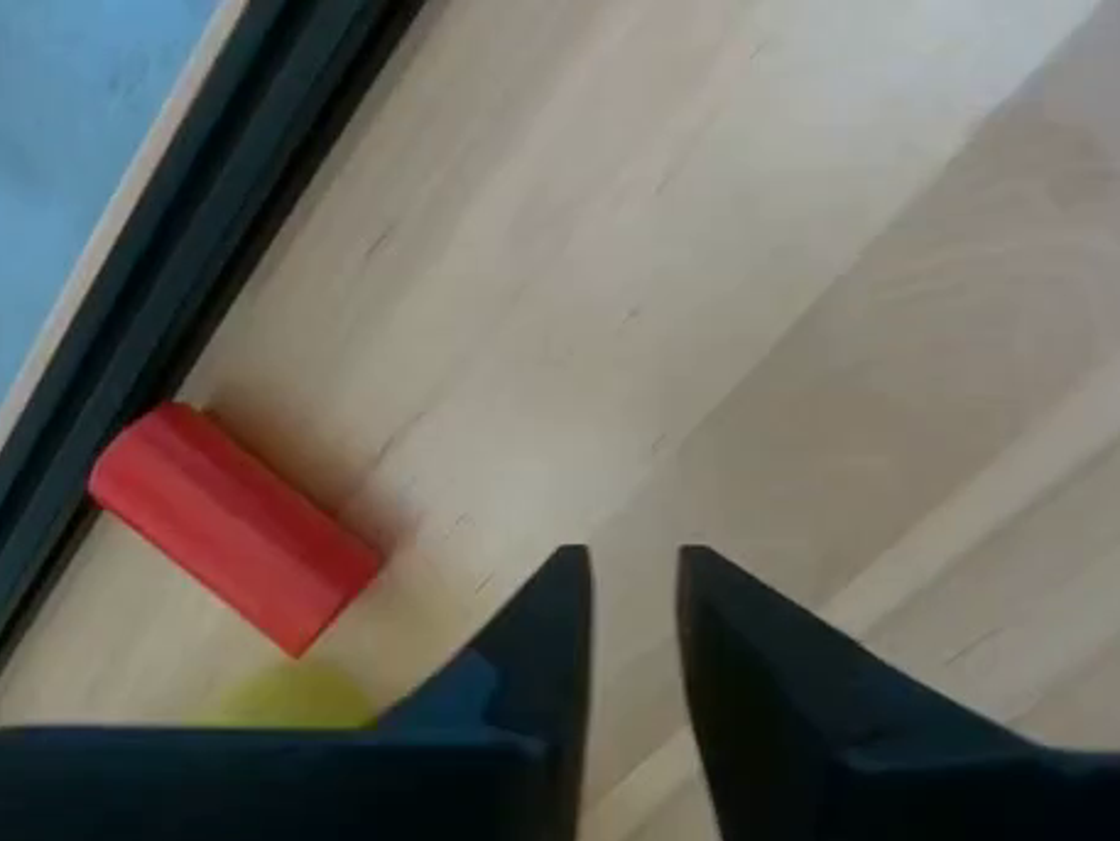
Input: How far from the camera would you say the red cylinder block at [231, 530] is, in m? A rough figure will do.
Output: about 0.17 m
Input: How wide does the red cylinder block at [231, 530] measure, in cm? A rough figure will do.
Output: about 3 cm
